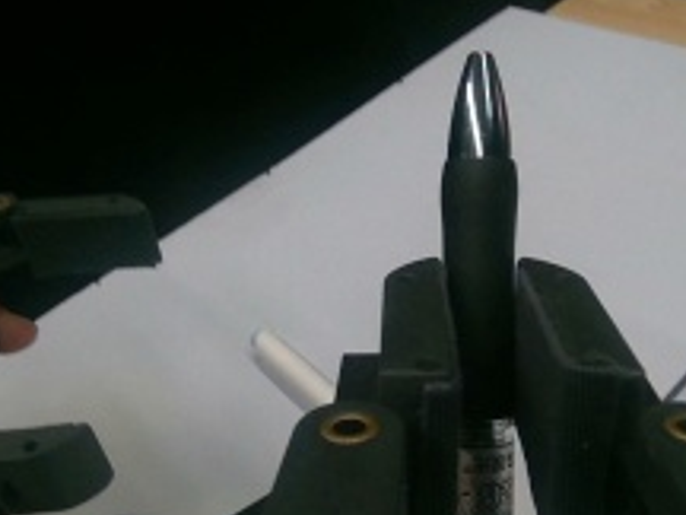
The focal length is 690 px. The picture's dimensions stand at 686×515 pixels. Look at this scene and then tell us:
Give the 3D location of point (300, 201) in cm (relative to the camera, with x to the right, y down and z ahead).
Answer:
(-2.6, -3.5, 44.0)

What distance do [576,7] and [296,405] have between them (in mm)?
430

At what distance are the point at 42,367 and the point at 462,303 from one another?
356 mm

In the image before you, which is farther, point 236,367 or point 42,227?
point 236,367

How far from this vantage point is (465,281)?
85 millimetres

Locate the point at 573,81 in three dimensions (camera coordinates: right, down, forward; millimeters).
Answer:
(155, -119, 454)

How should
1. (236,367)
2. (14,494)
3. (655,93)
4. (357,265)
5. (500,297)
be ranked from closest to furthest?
(500,297) → (14,494) → (236,367) → (357,265) → (655,93)

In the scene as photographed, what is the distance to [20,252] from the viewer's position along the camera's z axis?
0.222m

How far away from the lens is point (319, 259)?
0.393m

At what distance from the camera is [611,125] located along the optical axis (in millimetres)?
406

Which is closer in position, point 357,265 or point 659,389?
point 659,389

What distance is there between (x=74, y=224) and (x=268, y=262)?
0.619ft

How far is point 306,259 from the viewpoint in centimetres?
39.6

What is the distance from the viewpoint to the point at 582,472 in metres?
0.071

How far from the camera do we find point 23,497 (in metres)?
0.155

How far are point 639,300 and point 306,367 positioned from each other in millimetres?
158

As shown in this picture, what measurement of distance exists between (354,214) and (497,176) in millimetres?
328

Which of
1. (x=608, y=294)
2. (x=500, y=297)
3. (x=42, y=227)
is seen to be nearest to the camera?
(x=500, y=297)

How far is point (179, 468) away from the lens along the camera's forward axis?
1.023 ft

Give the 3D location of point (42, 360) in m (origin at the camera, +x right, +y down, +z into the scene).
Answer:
(-0.164, 0.057, 0.392)

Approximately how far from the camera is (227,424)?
0.324m

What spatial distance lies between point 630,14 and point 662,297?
1.071 ft

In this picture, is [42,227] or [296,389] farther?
[296,389]
